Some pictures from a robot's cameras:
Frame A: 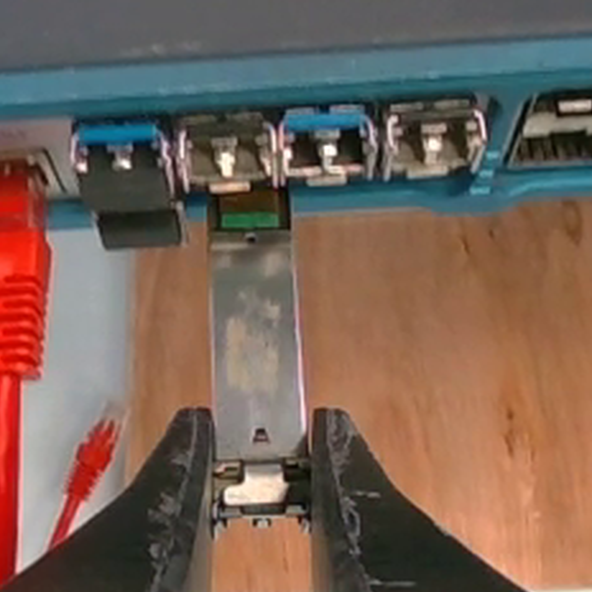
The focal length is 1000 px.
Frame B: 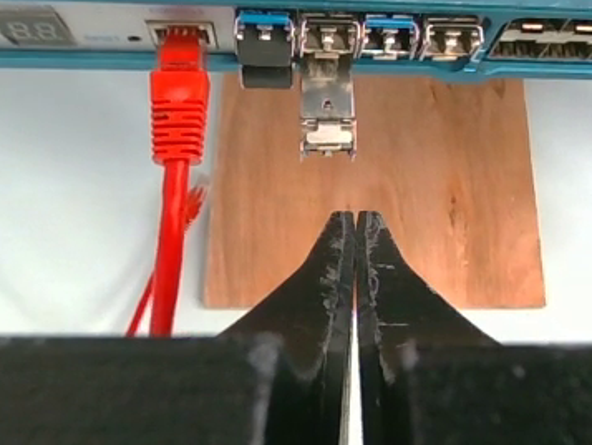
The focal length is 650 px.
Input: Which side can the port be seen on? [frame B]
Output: right
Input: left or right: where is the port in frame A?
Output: right
